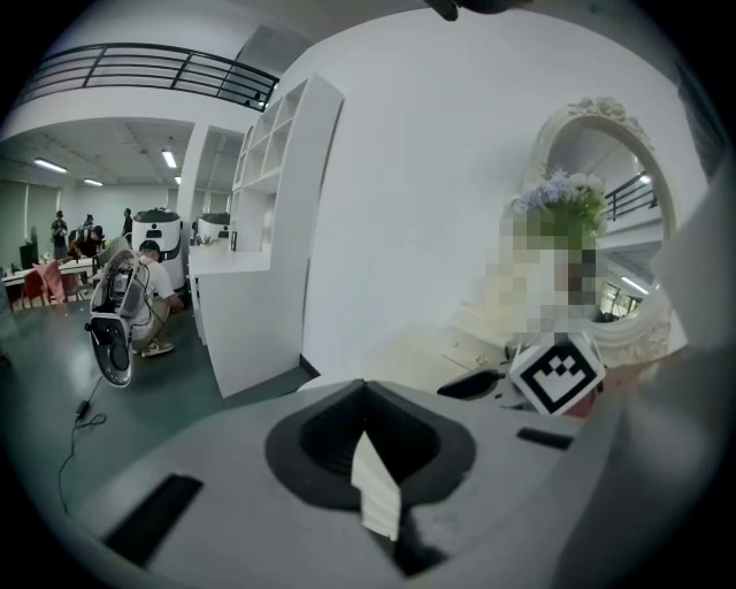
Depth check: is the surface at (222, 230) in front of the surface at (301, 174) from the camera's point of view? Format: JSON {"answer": false}
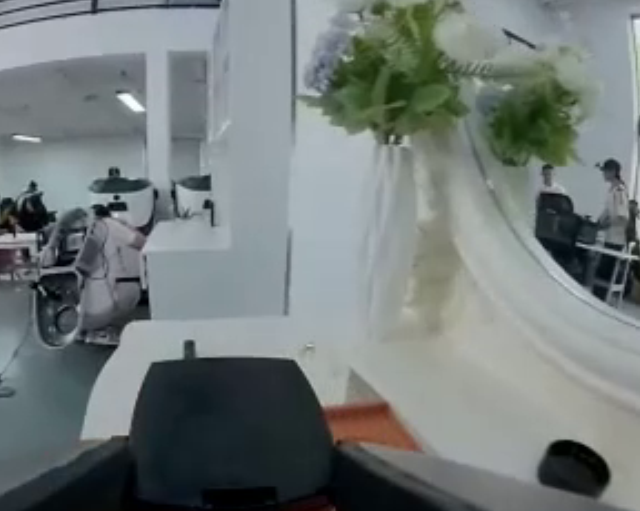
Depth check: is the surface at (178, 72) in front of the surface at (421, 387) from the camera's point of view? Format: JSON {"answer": false}
